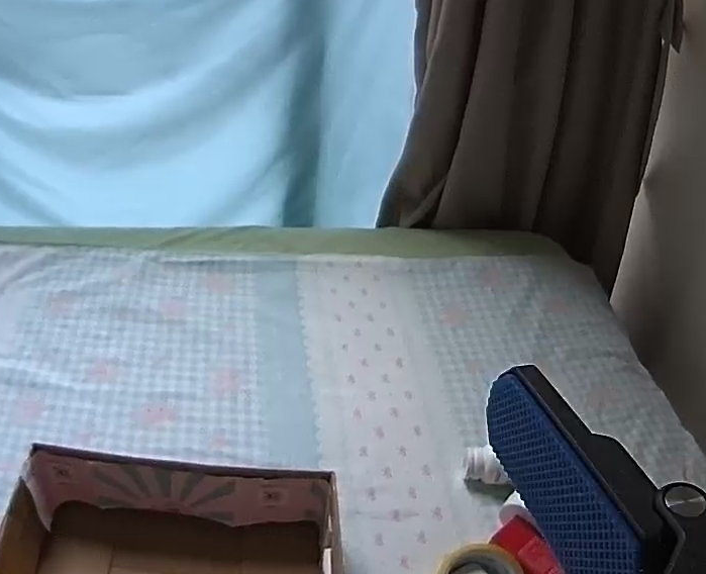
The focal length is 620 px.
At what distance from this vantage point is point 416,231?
1.143 metres

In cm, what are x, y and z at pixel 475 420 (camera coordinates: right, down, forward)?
(16.4, 17.8, 80.3)

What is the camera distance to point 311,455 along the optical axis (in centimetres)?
73.9

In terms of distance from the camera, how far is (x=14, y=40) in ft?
3.288

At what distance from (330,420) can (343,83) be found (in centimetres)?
69.0

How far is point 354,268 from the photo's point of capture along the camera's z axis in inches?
40.46

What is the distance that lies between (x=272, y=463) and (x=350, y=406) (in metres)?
0.137

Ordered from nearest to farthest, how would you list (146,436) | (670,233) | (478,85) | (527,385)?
1. (527,385)
2. (146,436)
3. (478,85)
4. (670,233)

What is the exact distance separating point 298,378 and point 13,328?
426 mm

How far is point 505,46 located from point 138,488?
828 mm

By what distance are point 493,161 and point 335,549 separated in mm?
755

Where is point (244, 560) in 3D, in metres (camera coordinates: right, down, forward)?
(-0.102, 0.295, 0.616)

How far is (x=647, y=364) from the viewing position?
3.680 ft

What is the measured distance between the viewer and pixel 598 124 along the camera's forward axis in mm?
1093

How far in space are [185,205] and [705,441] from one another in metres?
1.116

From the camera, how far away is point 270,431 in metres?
0.759

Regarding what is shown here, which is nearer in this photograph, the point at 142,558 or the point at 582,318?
the point at 142,558

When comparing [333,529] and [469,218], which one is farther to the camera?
[469,218]

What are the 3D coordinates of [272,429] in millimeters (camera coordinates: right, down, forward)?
(-95, 180, 762)

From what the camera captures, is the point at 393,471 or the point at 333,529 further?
the point at 393,471

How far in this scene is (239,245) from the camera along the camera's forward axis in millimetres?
1053

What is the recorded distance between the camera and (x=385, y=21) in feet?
3.660

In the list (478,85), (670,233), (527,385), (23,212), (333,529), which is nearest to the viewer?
(527,385)
